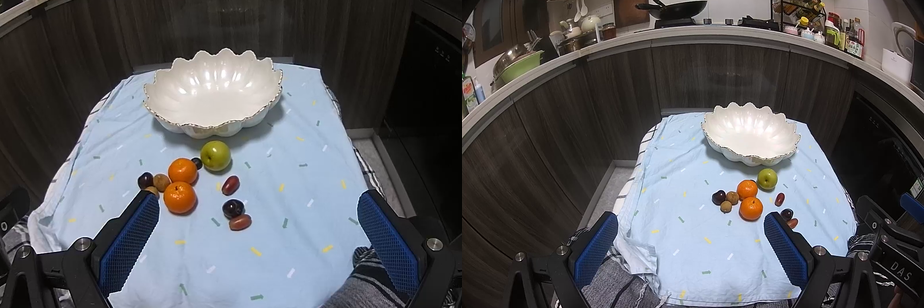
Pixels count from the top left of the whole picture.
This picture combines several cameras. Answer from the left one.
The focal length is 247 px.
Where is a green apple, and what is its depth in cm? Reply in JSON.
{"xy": [215, 155], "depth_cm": 36.9}
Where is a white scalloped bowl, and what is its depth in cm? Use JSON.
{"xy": [215, 95], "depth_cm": 55.1}
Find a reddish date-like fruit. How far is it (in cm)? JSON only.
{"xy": [231, 185], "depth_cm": 35.2}
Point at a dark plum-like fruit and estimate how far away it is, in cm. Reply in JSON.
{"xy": [233, 208], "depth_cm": 31.1}
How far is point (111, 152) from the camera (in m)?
0.413
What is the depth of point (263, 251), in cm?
28.1
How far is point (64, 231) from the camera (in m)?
0.268
